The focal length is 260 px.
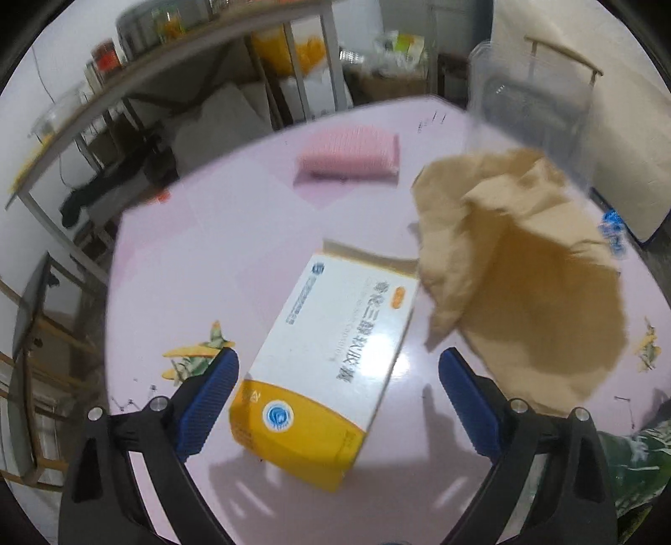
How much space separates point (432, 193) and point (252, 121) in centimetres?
116.2

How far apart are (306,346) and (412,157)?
0.780 feet

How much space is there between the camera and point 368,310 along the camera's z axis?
0.135m

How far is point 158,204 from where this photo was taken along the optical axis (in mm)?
299

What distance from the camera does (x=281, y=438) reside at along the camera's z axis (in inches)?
4.14

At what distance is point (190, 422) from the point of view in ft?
0.206

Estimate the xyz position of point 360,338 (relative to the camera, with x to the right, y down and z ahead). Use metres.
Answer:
(0.012, 0.029, 0.128)

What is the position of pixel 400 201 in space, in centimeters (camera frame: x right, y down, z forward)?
(5.9, -7.3, 21.9)

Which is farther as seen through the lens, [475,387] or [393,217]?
[393,217]

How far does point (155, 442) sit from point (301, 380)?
0.264 ft

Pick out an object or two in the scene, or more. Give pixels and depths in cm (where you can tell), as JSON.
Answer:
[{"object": "pink table", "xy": [201, 260], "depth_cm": 21.8}, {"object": "crumpled brown paper", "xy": [524, 260]}, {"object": "clear plastic container", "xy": [528, 109]}]

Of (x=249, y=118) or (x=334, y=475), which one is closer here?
(x=334, y=475)

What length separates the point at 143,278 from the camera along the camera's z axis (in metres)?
0.222

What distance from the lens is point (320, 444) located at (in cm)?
10.2

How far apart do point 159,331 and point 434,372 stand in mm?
217

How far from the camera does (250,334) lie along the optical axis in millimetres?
171

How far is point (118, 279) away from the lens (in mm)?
233

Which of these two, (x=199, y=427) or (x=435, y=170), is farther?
(x=435, y=170)
